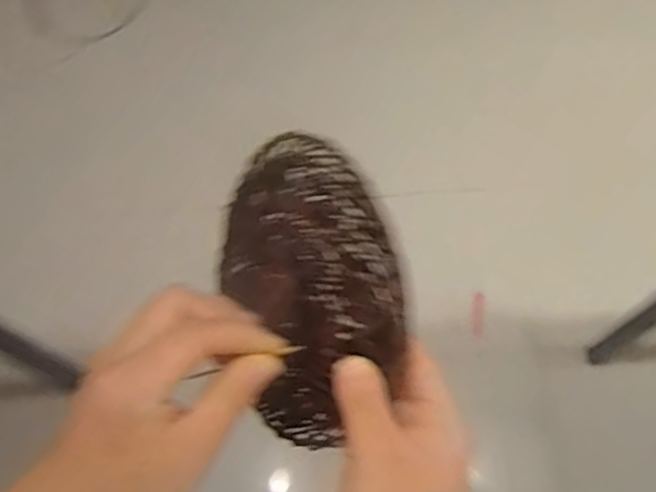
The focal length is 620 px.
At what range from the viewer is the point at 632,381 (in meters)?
1.405

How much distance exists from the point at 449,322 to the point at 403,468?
1.190m

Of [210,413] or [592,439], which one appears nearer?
[210,413]

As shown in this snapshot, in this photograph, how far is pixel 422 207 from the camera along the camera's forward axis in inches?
57.75

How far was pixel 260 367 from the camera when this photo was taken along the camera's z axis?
11.65 inches

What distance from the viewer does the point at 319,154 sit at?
0.323 metres

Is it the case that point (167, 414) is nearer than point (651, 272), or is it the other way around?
point (167, 414)

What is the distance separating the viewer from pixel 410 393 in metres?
0.308

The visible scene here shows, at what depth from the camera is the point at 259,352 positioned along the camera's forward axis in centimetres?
29.7

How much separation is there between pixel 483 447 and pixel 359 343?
1135 mm

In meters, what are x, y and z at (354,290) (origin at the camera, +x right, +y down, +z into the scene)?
(0.013, 0.022, 0.304)

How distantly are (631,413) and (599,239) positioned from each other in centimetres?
40.7

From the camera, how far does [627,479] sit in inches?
51.92

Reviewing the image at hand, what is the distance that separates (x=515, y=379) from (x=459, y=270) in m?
0.281

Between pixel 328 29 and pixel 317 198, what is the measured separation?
6.180 feet

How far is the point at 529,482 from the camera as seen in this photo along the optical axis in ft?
4.274

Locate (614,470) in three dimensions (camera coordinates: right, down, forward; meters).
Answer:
(0.616, 0.483, 1.342)

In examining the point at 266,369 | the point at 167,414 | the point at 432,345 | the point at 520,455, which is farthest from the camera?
the point at 432,345

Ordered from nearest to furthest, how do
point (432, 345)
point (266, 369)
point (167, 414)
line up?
point (167, 414), point (266, 369), point (432, 345)

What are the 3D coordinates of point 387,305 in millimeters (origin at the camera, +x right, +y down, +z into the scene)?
(28, 28, 294)

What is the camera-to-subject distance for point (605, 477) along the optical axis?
1.340 m

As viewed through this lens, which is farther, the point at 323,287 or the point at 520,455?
the point at 520,455

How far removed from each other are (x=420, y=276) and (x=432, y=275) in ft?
0.096
